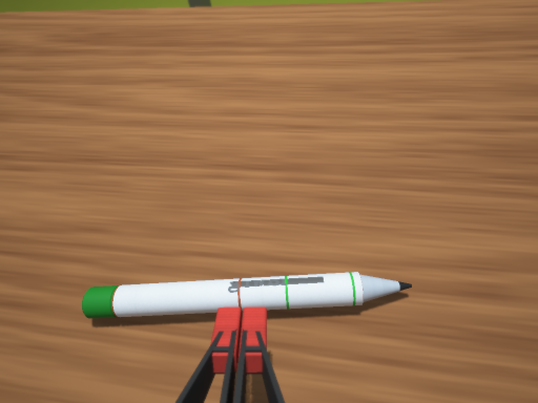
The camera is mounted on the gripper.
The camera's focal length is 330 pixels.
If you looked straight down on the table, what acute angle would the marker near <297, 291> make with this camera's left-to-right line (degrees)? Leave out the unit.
2

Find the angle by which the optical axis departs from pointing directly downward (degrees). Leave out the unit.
31

